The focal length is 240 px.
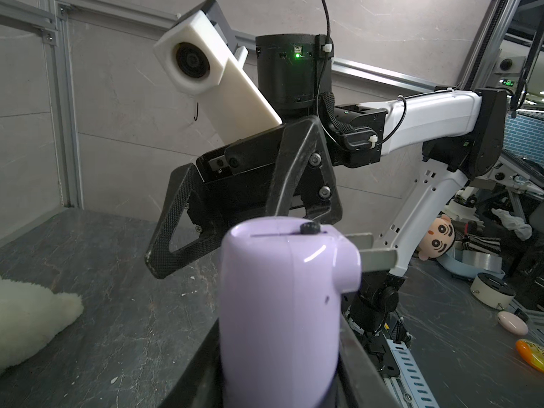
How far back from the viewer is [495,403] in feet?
1.374

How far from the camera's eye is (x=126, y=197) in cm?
76.1

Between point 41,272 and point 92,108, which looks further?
point 92,108

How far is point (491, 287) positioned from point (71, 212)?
1.168 metres

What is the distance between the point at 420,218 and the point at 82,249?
2.273 ft

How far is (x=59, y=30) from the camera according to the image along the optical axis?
1.887ft

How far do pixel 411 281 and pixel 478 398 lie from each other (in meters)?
0.295

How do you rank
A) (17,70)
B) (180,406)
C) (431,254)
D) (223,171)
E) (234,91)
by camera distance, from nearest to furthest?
(180,406) < (234,91) < (223,171) < (17,70) < (431,254)

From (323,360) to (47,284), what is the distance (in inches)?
23.01

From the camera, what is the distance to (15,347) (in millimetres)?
303

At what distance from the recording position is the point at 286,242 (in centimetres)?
7.0

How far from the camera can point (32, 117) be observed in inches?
22.83

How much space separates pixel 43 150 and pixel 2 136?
9.8 centimetres

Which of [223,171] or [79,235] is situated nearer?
[223,171]

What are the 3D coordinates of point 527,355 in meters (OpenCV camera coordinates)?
(0.554, 0.307, 0.509)

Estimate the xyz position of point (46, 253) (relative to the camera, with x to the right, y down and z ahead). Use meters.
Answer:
(-0.474, 0.096, 0.524)

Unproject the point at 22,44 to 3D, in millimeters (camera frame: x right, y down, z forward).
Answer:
(-541, -324, 524)

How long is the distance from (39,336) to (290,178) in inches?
16.20

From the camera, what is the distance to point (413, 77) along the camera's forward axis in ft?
2.035

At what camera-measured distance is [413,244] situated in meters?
0.405

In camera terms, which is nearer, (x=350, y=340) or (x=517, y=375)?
(x=350, y=340)

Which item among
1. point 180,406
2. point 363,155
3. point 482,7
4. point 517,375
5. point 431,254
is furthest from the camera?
point 431,254

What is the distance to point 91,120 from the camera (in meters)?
0.676
